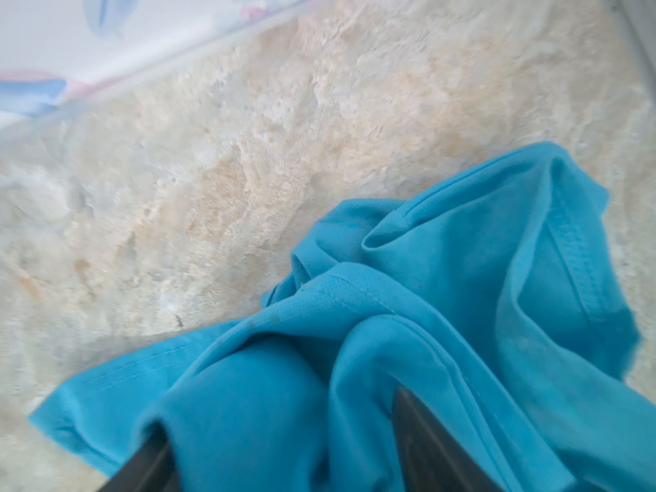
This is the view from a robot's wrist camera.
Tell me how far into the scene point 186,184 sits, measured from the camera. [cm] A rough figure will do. approx. 18 cm
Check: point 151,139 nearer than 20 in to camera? yes
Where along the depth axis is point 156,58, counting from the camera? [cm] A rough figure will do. approx. 19 cm
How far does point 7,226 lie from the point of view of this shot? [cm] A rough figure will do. approx. 18 cm
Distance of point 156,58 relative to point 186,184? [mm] approx. 99 mm
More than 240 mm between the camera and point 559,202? no
